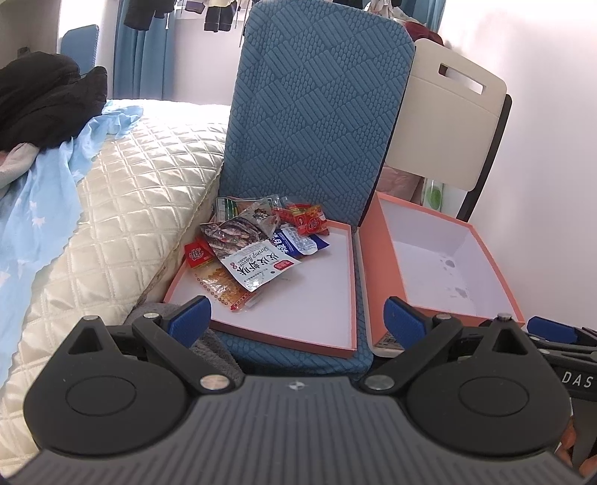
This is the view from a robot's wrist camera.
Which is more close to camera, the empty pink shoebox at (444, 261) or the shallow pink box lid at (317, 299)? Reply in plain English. Looking at the empty pink shoebox at (444, 261) and the shallow pink box lid at (317, 299), the camera sits closer to the shallow pink box lid.
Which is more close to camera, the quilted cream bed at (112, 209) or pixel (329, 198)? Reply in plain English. Looking at the quilted cream bed at (112, 209) and pixel (329, 198), the camera sits closer to the quilted cream bed at (112, 209).
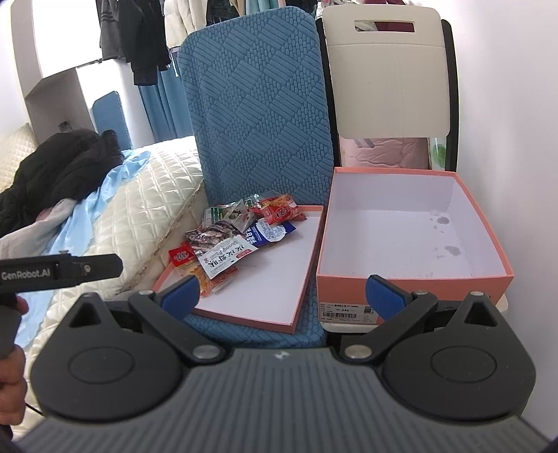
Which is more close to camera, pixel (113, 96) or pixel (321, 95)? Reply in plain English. Looking at pixel (113, 96) and pixel (321, 95), the camera sits closer to pixel (321, 95).
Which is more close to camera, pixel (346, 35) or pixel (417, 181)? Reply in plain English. Looking at pixel (346, 35) and pixel (417, 181), the camera sits closer to pixel (346, 35).
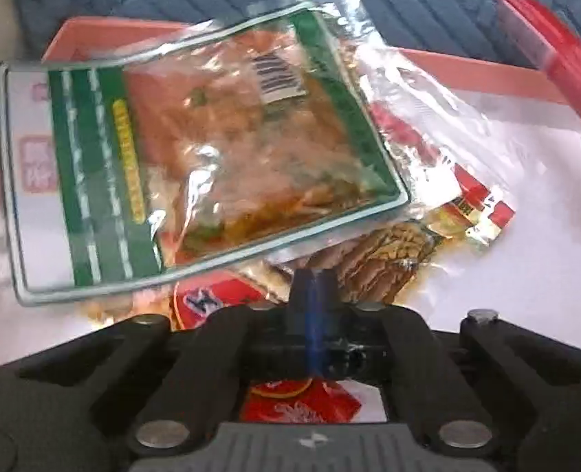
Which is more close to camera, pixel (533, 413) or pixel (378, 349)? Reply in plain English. Looking at pixel (533, 413) and pixel (378, 349), the camera sits closer to pixel (533, 413).
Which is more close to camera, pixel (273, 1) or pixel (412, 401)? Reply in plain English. Looking at pixel (273, 1) and pixel (412, 401), the camera sits closer to pixel (412, 401).
